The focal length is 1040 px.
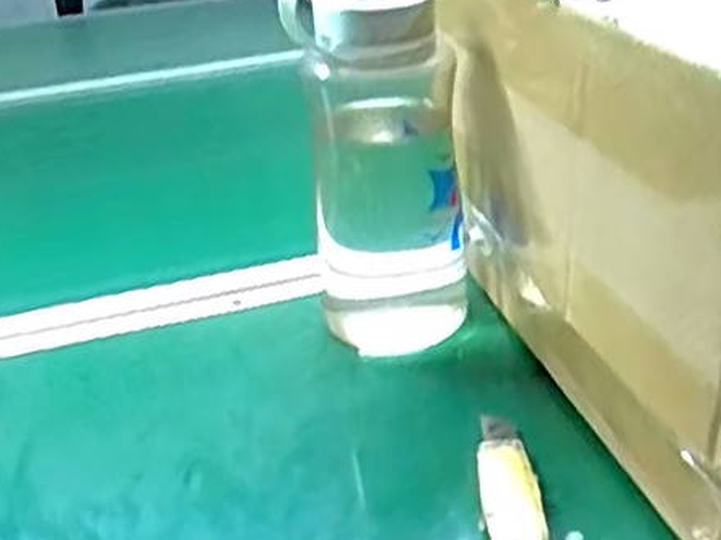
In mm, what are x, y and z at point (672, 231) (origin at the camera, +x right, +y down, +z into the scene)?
(121, -15, 400)

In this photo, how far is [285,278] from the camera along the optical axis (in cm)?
67.9

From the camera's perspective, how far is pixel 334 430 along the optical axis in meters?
0.544

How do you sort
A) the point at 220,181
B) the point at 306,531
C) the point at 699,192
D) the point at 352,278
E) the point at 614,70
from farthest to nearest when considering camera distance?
the point at 220,181
the point at 352,278
the point at 306,531
the point at 614,70
the point at 699,192

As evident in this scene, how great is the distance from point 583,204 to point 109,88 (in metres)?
0.741

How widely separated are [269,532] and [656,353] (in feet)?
0.641

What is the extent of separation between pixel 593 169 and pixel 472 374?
0.168 m

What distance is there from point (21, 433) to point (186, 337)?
114 millimetres

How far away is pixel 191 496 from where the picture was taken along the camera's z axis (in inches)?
19.85

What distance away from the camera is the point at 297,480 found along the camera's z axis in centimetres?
51.2

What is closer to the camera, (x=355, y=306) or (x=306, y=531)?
(x=306, y=531)

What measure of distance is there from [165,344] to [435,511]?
217 millimetres

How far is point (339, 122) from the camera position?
0.623 m

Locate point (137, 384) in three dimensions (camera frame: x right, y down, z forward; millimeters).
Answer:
(-123, 63, 576)

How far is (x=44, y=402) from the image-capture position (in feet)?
1.871

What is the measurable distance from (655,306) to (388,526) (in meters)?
0.159

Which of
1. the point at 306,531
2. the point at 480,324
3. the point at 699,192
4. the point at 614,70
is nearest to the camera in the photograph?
the point at 699,192

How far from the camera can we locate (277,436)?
539 millimetres

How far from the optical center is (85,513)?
1.649ft

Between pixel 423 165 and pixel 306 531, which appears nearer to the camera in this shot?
pixel 306 531

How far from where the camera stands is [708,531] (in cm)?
41.8

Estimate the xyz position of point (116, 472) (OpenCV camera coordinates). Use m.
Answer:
(-0.121, 0.101, 0.518)
